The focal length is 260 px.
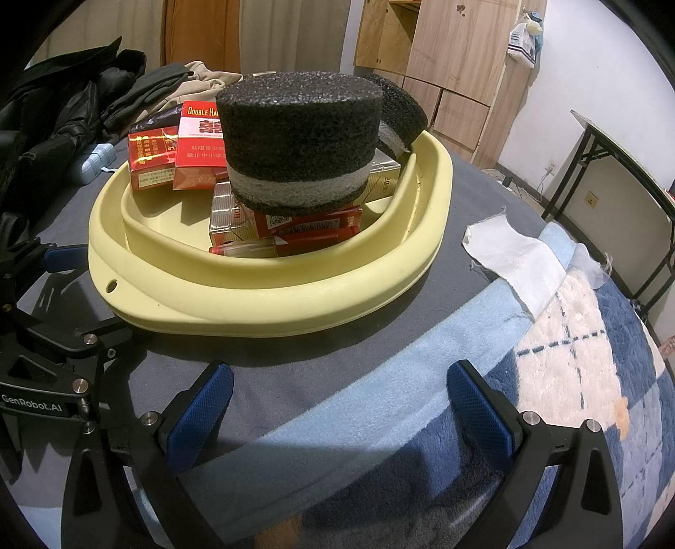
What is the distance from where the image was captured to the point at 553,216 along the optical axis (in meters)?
1.253

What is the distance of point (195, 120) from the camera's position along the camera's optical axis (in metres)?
0.161

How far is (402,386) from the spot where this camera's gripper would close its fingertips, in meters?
0.034

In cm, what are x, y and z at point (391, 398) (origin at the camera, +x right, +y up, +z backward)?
(2.6, -5.3, -11.7)

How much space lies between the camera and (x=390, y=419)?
0.111 metres

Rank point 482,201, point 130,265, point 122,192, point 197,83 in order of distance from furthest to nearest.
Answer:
point 197,83 > point 482,201 > point 122,192 > point 130,265

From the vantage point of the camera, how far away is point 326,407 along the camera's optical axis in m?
0.113

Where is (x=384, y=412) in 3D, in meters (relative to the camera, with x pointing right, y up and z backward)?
(0.022, -0.059, -0.113)

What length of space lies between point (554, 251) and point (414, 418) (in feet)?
0.693

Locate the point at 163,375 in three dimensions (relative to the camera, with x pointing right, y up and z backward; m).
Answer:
(-0.095, -0.048, -0.113)

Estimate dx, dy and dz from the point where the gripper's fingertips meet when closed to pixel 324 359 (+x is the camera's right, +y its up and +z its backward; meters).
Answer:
(-0.008, -0.001, -0.004)

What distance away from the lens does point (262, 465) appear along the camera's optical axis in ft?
0.303

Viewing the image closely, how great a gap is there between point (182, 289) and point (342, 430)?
0.308 feet

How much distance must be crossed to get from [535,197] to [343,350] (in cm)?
192.0

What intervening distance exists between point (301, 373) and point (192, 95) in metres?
0.447

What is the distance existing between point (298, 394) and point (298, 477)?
1.66 inches

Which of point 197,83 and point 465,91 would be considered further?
point 465,91

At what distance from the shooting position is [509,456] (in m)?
0.056

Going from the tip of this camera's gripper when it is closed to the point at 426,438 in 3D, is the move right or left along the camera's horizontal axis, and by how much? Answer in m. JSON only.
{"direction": "right", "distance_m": 0.042}

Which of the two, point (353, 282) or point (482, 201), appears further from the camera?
point (482, 201)

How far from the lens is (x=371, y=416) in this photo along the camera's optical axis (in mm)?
111

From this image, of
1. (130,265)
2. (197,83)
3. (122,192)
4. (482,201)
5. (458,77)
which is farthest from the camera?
(458,77)

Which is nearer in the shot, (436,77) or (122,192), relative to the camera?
(122,192)

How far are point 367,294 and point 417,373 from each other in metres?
0.051

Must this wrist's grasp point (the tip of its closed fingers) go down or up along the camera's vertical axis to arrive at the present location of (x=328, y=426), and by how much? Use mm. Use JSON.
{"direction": "down", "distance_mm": 26}

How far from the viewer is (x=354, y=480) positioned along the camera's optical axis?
0.094 m

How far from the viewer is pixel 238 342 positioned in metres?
0.133
